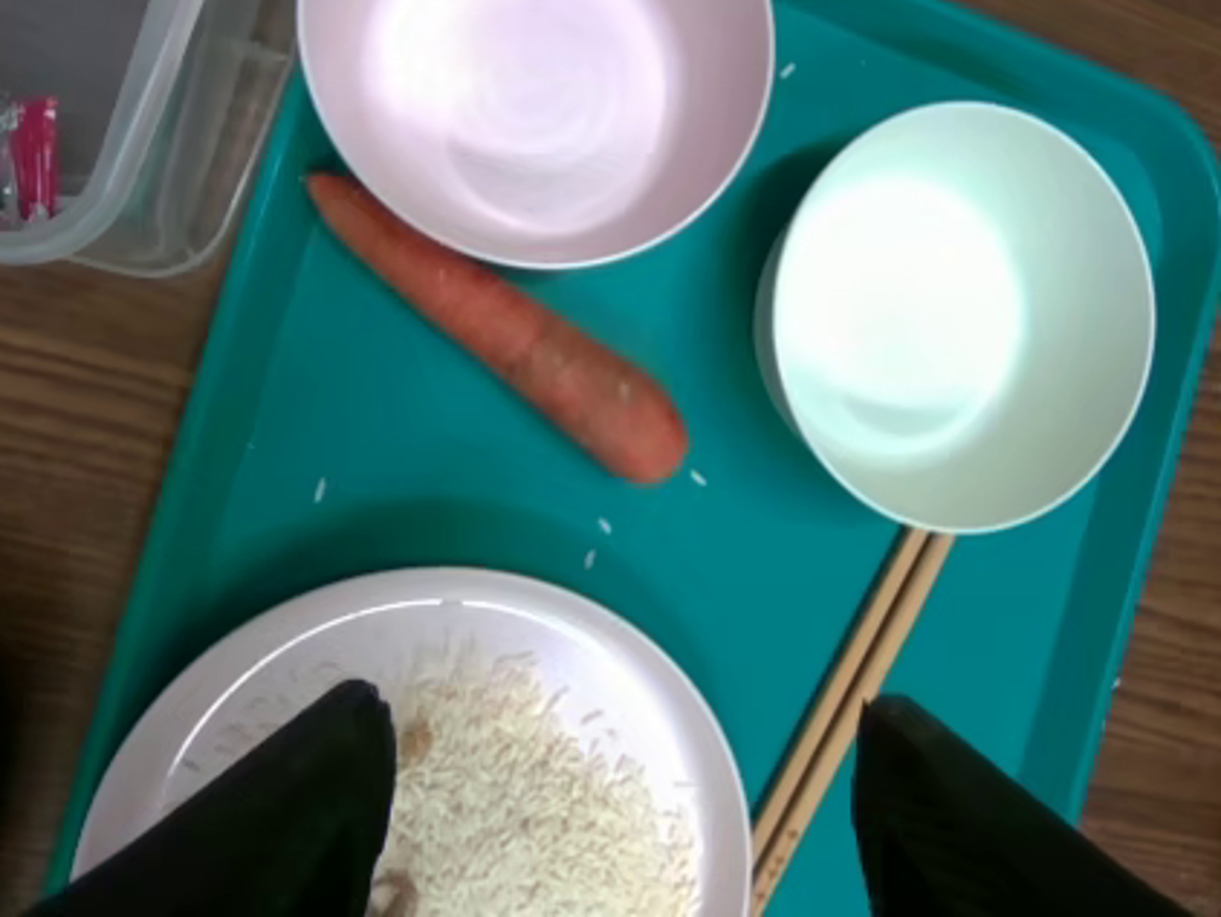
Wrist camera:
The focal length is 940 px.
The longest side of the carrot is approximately 12.6 centimetres.
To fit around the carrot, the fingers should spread 2.2 centimetres.
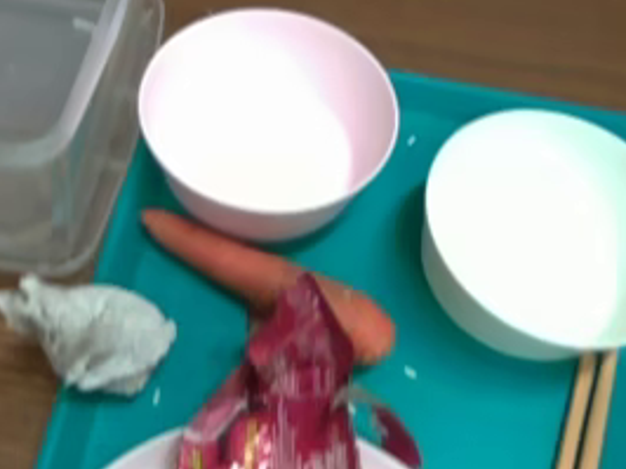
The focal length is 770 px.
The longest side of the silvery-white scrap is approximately 6.2 centimetres.
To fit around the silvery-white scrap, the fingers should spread 4.0 centimetres.
